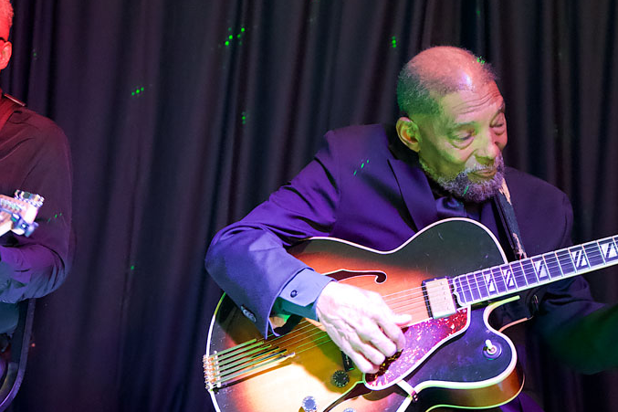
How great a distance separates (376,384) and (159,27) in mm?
2198

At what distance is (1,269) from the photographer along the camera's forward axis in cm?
247

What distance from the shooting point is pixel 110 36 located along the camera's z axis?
3.65 meters

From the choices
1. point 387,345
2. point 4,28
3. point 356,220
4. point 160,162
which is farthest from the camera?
point 160,162

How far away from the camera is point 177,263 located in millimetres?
3530

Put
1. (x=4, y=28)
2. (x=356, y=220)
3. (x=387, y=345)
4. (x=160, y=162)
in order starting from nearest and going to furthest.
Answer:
1. (x=387, y=345)
2. (x=356, y=220)
3. (x=4, y=28)
4. (x=160, y=162)

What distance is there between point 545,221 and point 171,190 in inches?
71.2

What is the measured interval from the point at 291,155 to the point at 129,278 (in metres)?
0.96

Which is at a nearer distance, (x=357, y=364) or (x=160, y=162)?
(x=357, y=364)

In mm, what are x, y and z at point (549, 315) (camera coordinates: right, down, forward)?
(768, 350, 2439)

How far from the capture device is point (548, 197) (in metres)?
2.52

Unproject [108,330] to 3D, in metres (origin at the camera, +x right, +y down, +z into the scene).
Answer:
(-0.93, 0.58, 3.59)

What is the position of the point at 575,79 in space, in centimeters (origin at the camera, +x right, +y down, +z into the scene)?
(116, -55, 328)

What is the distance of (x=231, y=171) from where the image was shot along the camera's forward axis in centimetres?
355

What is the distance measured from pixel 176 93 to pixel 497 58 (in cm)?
149

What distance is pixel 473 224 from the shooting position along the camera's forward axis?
2271mm

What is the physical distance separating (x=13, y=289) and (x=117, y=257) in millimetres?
1026

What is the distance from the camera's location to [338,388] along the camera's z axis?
7.11 ft

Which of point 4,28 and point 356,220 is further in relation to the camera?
point 4,28

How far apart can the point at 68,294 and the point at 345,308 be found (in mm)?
1942

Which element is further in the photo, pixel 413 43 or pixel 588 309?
pixel 413 43

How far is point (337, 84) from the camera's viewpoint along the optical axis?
3.46m

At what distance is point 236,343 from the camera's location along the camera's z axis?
2313 millimetres
